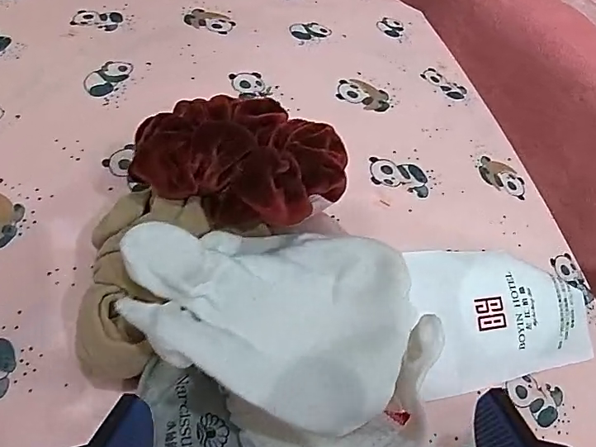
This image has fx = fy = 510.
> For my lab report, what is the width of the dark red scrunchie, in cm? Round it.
8 cm
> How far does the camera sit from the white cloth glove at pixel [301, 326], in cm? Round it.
17 cm
